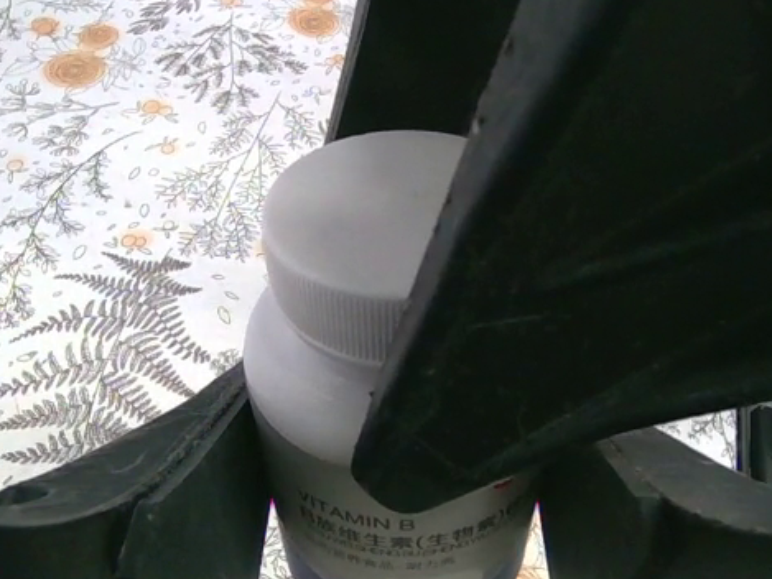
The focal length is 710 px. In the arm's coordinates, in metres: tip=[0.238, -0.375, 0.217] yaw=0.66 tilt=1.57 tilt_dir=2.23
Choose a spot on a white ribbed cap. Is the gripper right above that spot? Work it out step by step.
White ribbed cap: pixel (356, 201)
Going straight down, the gripper lands at: (404, 367)
Error right in the image ~ -0.015 m
Error up in the image ~ -0.013 m (as if seen from straight overhead; perspective puts the point's pixel above the landing spot)
Image right, in the arm's axes = (cos(yaw), sin(yaw)) = (cos(0.66), sin(0.66)) = (0.790, 0.613)
Image up, in the arm's axes = (-sin(yaw), cos(yaw)) = (-0.613, 0.790)
Move = error right * image right + error up * image up = -0.015 * (0.790, 0.613) + (-0.013) * (-0.613, 0.790) = (-0.004, -0.019) m
New position = tip + move = (0.238, -0.375) + (-0.004, -0.019) = (0.234, -0.394) m
Length of the move = sqrt((-0.004)**2 + (-0.019)**2) = 0.019 m
Lined up (within 0.02 m)? 0.019 < 0.02, so yes
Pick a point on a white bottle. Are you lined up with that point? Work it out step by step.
White bottle: pixel (404, 576)
Going straight down, the gripper lands at: (404, 367)
Error right in the image ~ -0.001 m
Error up in the image ~ -0.047 m
Image right, in the arm's axes = (cos(yaw), sin(yaw)) = (cos(0.66), sin(0.66)) = (0.790, 0.613)
Image up, in the arm's axes = (-sin(yaw), cos(yaw)) = (-0.613, 0.790)
Move = error right * image right + error up * image up = -0.001 * (0.790, 0.613) + (-0.047) * (-0.613, 0.790) = (0.028, -0.038) m
New position = tip + move = (0.238, -0.375) + (0.028, -0.038) = (0.266, -0.413) m
Length of the move = sqrt(0.028**2 + (-0.038)**2) = 0.047 m
Lined up (within 0.02 m)? 0.047 >= 0.02, so no
